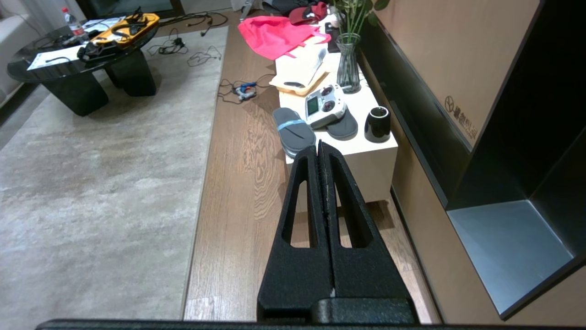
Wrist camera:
i need the depth for the spot at pixel (85, 155)
Give it in metres. Answer in JSON.
Answer: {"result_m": 1.76}
i need the depth for the spot at pixel (333, 37)
Give it in metres. Answer in JSON.
Answer: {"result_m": 1.50}
So how far away from us is the spot at pixel (39, 200) in this picture? Give it in metres. Answer in JSON.
Answer: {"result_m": 1.56}
So how far away from us is the spot at pixel (482, 113) in this picture? Give it in metres. Answer in JSON.
Answer: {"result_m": 0.63}
Is it the spot at pixel (113, 174) or the spot at pixel (445, 112) that's farther from the camera? Answer in JSON.
Answer: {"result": "spot at pixel (113, 174)"}
Could you estimate how far the spot at pixel (235, 283) is from the camera? Give it in metres. Answer in JSON.
Answer: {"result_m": 1.13}
How far do you reckon the spot at pixel (333, 37) is from the spot at pixel (445, 112)? Give it in metres. Answer in JSON.
Answer: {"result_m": 0.91}
